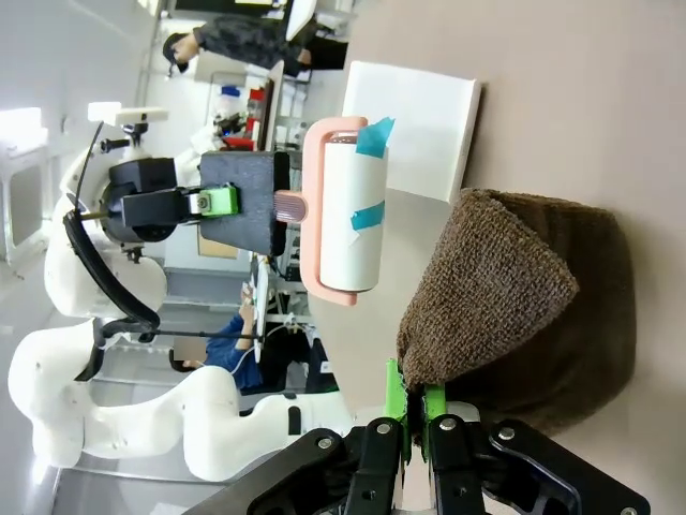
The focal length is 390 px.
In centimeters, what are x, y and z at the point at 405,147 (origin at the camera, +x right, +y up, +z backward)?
(5.6, 9.9, -30.7)

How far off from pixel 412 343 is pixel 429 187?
8.39 inches

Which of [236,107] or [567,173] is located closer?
[567,173]

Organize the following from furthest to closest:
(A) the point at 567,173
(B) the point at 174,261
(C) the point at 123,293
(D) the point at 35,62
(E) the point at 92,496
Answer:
(B) the point at 174,261, (E) the point at 92,496, (D) the point at 35,62, (C) the point at 123,293, (A) the point at 567,173

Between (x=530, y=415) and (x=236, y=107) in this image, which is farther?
(x=236, y=107)

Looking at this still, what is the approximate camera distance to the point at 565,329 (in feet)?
0.502

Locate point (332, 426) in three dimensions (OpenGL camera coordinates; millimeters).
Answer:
(-8, -295, -694)

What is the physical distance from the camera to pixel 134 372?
12.192ft

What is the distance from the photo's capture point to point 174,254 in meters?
5.064

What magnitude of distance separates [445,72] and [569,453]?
0.352 meters

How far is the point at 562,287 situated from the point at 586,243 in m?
0.064

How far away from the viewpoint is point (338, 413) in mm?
714

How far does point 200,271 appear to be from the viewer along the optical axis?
5329 millimetres

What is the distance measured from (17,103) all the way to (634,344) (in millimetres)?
2970

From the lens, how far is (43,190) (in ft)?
7.779

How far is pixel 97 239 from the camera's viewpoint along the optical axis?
36.9cm

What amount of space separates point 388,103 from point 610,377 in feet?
0.846

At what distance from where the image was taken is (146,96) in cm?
467.2

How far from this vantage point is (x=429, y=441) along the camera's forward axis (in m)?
0.094

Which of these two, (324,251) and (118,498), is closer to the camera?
(324,251)

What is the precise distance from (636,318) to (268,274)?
212.5 centimetres

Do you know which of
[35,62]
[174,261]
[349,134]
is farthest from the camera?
[174,261]

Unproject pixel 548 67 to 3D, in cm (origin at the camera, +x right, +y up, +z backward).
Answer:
(13.9, 13.3, -20.8)
